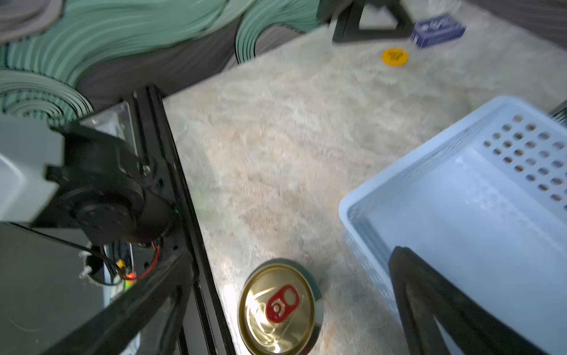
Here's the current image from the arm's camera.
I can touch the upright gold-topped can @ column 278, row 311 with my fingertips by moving 0.9 cm left, 8.5 cm down and 4.2 cm forward.
